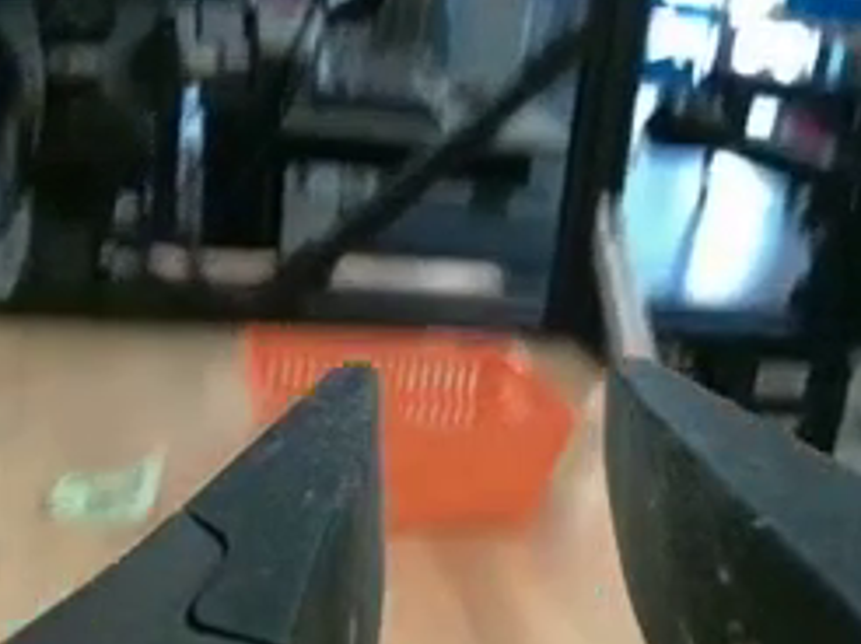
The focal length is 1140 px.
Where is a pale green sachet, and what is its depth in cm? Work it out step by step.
Pixel: (103, 495)
Edges: (54, 490), (159, 490)
Size in the image = 159 - 54 = 105 px
Actual size ~ 4.8 cm
Depth = focal length * actual size / size in the image = 1140 * 4.8 / 105 = 52.1 cm
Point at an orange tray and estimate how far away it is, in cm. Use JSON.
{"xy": [453, 467], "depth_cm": 53.1}
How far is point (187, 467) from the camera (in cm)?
56.7
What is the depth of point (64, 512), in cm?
51.0
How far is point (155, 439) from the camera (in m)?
0.59
